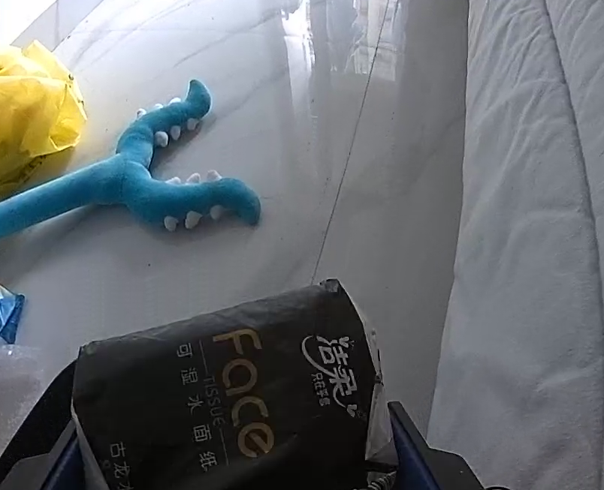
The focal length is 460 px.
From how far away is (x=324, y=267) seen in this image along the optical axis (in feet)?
1.818

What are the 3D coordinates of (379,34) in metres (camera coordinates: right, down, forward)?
(0.158, -0.406, 0.821)

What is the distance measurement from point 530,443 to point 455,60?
0.793 metres

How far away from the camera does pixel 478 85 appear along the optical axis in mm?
351

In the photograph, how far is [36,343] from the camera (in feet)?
1.659

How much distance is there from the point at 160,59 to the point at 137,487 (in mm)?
859

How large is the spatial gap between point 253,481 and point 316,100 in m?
0.689

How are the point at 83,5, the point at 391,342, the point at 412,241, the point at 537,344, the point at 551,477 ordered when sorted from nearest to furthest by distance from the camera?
the point at 551,477 → the point at 537,344 → the point at 391,342 → the point at 412,241 → the point at 83,5

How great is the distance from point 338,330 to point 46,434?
17.5 centimetres

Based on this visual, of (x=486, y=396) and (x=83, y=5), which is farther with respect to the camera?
(x=83, y=5)

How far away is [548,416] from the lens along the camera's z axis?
0.420 ft

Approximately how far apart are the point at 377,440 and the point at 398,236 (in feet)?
1.627

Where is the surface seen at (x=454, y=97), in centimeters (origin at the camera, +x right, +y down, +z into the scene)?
(26.0, -24.9, 72.1)

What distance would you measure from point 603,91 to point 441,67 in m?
0.675

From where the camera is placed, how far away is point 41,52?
70.2 centimetres

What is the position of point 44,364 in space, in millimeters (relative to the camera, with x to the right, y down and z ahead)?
(-314, 144, 491)

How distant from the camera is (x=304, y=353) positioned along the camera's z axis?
0.341ft

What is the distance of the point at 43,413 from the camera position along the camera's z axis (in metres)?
0.193

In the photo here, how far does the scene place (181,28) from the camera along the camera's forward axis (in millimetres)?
862

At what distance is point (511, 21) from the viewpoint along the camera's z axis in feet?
0.915

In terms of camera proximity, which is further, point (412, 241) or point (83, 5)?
point (83, 5)

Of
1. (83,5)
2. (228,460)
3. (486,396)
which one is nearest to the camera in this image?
(228,460)

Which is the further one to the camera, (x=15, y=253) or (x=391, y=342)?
(x=15, y=253)
